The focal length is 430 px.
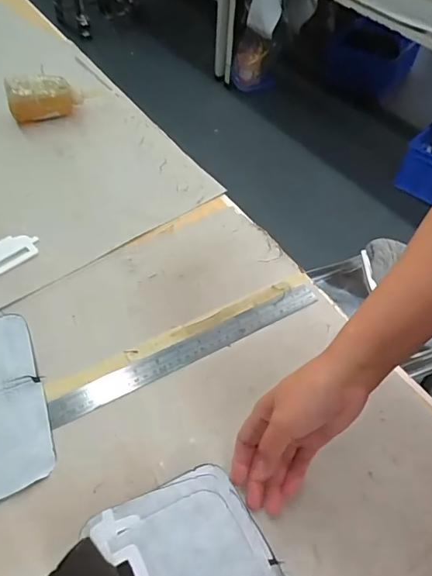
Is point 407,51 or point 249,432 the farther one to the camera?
point 407,51

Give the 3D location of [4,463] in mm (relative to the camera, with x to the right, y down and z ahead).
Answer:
(-194, 162, 396)

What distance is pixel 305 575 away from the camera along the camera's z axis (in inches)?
13.77

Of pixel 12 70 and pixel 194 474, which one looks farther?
pixel 12 70

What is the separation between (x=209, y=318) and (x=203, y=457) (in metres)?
0.15

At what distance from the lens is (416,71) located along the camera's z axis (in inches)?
86.00

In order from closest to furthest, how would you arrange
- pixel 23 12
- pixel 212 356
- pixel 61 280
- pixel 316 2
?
pixel 212 356 → pixel 61 280 → pixel 23 12 → pixel 316 2

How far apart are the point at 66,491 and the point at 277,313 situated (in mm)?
283

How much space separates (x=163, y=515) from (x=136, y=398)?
0.12m

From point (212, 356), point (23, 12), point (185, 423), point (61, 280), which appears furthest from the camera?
point (23, 12)

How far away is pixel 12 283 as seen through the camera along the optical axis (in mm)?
522

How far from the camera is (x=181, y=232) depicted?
22.69 inches

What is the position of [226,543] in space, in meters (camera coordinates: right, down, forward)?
(0.008, 0.210, 0.351)

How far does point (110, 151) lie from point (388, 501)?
1.939 feet

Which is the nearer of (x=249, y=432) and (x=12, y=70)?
(x=249, y=432)

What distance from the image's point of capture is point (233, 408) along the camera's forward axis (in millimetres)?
435

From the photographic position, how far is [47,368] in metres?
0.46

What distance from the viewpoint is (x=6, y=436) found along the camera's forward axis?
1.345 ft

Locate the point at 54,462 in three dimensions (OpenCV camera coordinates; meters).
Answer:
(-0.150, 0.163, 0.401)

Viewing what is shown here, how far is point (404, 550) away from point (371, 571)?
0.04 meters

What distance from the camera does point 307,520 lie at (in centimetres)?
37.2

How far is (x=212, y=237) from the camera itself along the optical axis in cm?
57.4

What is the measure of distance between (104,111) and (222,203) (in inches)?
11.83
